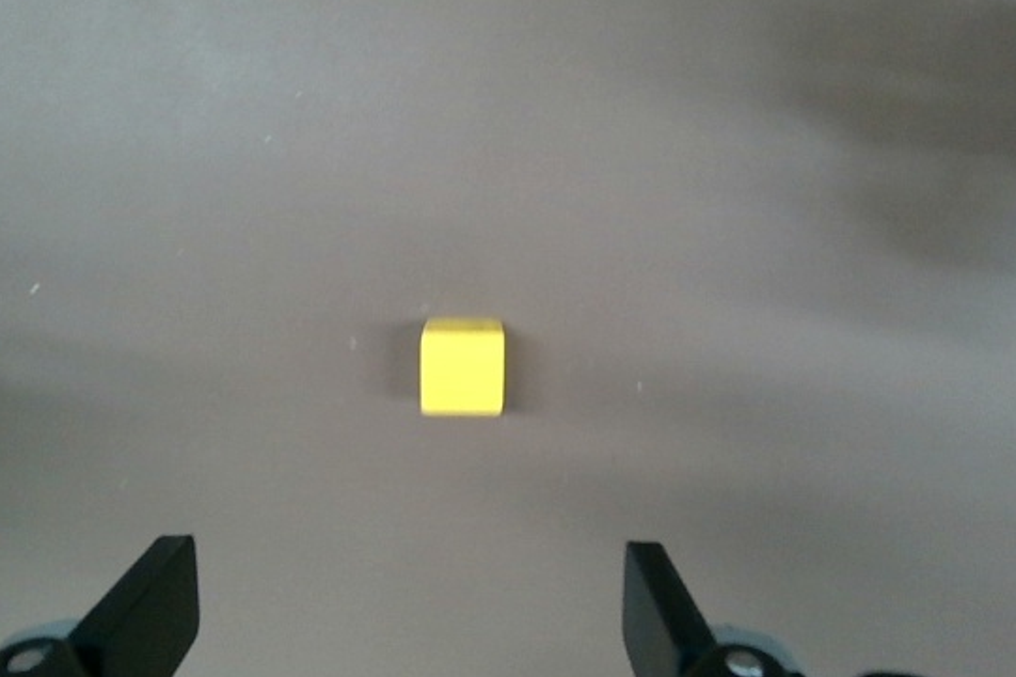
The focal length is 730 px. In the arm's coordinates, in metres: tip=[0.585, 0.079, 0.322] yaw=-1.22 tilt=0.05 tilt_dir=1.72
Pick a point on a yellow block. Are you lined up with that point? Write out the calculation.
Yellow block: pixel (463, 352)
Where the gripper would land: (467, 347)
Error right in the image ≈ -0.002 m
Error up in the image ≈ -0.002 m
Image right, in the arm's axes = (cos(yaw), sin(yaw)) = (cos(-1.22), sin(-1.22)) = (0.344, -0.939)
Image up, in the arm's axes = (-sin(yaw), cos(yaw)) = (0.939, 0.344)
Move = error right × image right + error up × image up = -0.002 × (0.344, -0.939) + (-0.002) × (0.939, 0.344) = (-0.003, 0.001) m
Goal = tip + move = (0.585, 0.079) + (-0.003, 0.001) = (0.582, 0.080) m
Distance to move = √((-0.003)² + 0.001²) = 0.003 m
Lined up (within 0.02 m)? 0.003 < 0.02, so yes
